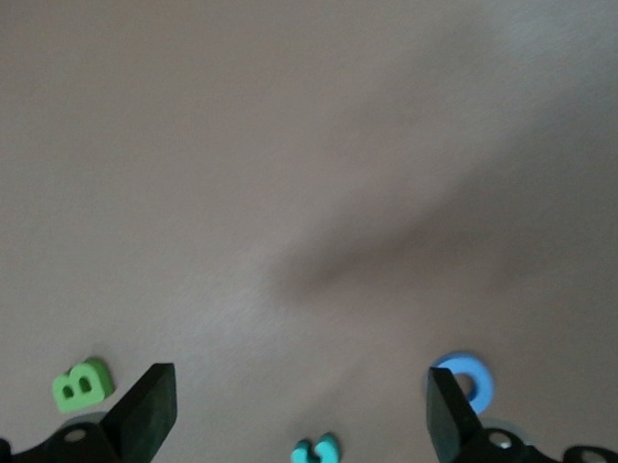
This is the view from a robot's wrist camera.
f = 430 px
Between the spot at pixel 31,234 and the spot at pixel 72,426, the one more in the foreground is the spot at pixel 72,426.
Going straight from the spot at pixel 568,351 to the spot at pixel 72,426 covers 8.8 inches.
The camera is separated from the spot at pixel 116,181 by 9.9 inches.
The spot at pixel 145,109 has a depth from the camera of 9.7 inches.
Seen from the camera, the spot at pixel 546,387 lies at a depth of 8.6 inches.
